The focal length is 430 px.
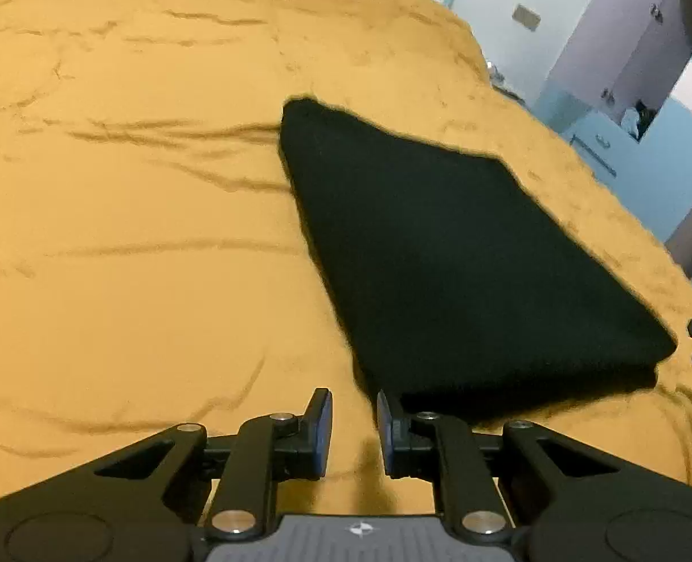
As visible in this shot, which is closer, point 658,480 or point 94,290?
point 658,480

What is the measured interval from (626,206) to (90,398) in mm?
1953

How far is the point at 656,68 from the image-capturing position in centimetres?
153.9

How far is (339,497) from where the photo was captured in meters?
0.157

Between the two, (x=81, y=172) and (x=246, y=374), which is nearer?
(x=246, y=374)

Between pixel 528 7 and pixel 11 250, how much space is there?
93.05 inches

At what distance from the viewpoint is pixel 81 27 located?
0.561 metres

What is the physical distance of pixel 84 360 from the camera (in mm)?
163

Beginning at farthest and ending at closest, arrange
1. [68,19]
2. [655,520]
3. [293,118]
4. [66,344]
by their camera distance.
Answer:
[68,19] > [293,118] > [66,344] > [655,520]

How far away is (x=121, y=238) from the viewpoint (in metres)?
0.228

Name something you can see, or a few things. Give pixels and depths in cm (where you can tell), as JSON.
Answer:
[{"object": "folded black garment", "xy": [448, 281]}, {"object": "mustard-yellow quilted bedspread", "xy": [101, 258], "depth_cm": 21.0}]

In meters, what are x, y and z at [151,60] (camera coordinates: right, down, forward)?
(-0.281, -0.318, 0.508)

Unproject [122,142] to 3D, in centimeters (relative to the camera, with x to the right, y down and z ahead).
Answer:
(-19.9, -12.4, 32.7)

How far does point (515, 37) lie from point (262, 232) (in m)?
2.202

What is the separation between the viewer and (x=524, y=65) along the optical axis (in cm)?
195.9

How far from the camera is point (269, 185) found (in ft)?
1.118

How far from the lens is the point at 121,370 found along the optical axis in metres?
0.168

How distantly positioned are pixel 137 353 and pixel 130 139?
24.2 centimetres
